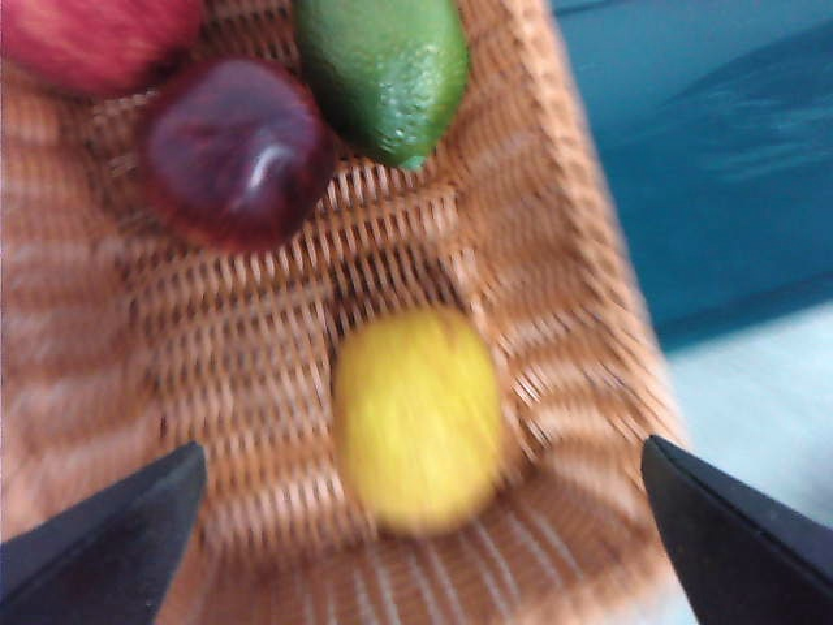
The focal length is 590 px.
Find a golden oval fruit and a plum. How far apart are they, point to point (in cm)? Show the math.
Golden oval fruit: at (419, 419), depth ≈ 17.6 cm
Plum: at (234, 149), depth ≈ 16.6 cm
Difference in the image plane ≈ 9.3 cm
Depth difference = 17.6 - 16.6 = 1.0 cm
Straight-line distance = √(difference in the image plane² + depth difference²) = √(9.3² + 1.0²) = 9.4 cm
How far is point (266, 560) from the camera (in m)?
0.21
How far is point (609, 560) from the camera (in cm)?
18.2
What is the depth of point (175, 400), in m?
0.21
